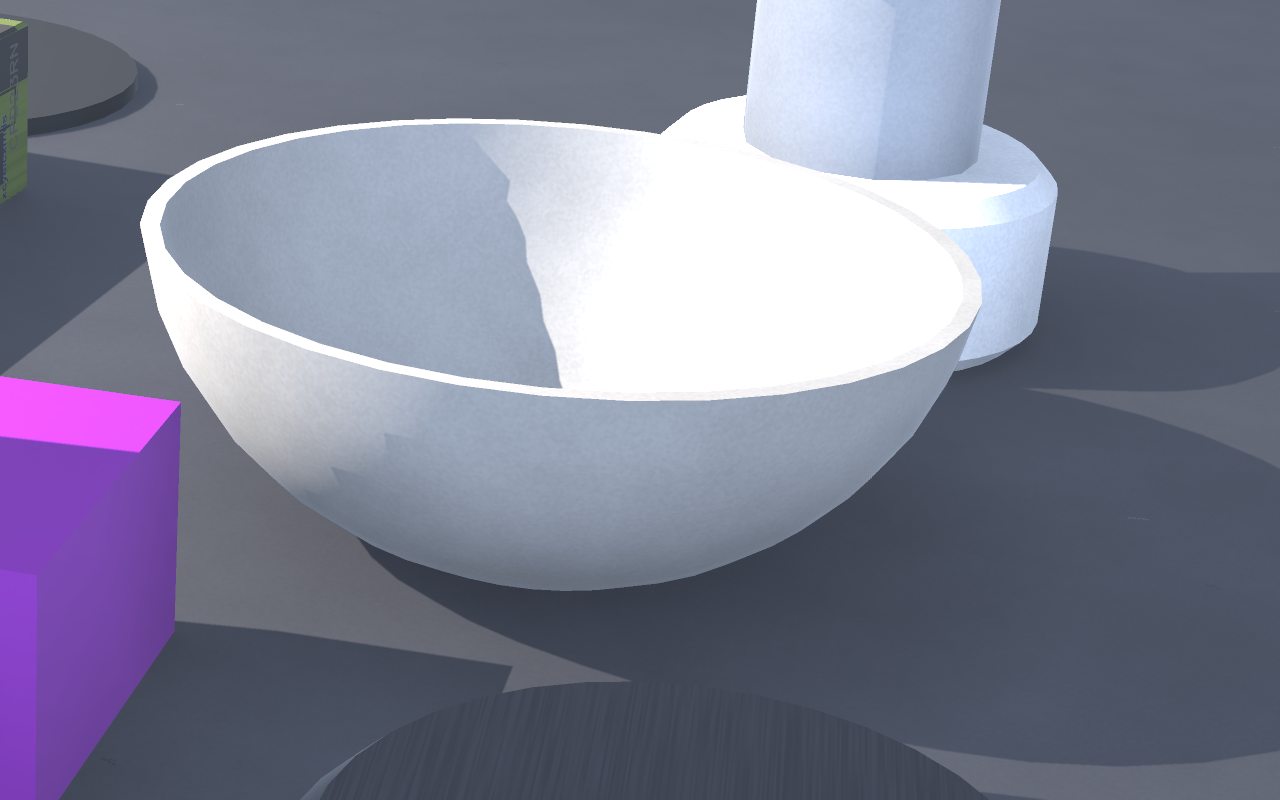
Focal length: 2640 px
range to the bowl at (561,308) = 471 mm
the spot at pixel (469,158) distance from viewpoint = 470 mm
the spot at pixel (43,44) depth = 649 mm
range to the spot at pixel (901,175) = 502 mm
more distant of the spot at pixel (1129,146) / the spot at pixel (420,179) = The spot at pixel (1129,146)
real distance the spot at pixel (43,44) to the bowl at (561,308) = 234 mm
